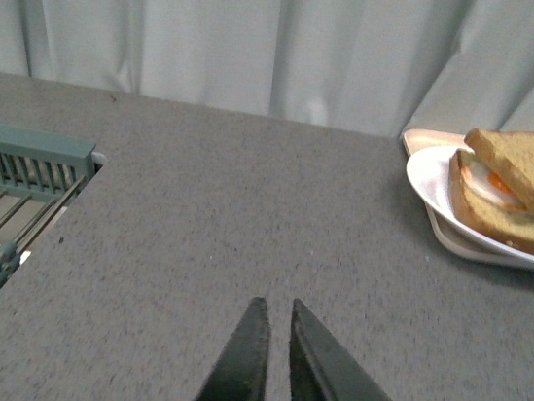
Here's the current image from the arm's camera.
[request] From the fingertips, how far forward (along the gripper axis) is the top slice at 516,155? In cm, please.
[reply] About 29.7 centimeters
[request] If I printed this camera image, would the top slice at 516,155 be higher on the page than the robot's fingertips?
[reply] Yes
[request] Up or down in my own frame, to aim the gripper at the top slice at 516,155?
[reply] Down
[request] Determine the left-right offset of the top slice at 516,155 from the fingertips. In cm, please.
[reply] Right by 27.1 centimeters
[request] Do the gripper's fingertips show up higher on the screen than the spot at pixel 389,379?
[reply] Yes
